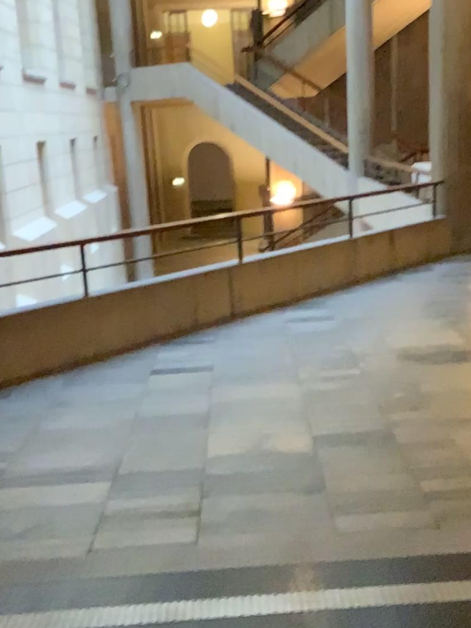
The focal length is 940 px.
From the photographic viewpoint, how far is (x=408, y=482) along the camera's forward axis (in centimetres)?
442

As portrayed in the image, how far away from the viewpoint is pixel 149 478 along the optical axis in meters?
4.68

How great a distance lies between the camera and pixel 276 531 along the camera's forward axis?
401cm

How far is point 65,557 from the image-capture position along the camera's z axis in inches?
153

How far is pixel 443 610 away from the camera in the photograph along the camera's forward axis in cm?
317

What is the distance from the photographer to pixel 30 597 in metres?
3.51

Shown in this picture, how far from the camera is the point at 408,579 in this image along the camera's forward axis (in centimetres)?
343

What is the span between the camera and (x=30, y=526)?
167 inches

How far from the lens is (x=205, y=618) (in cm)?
322
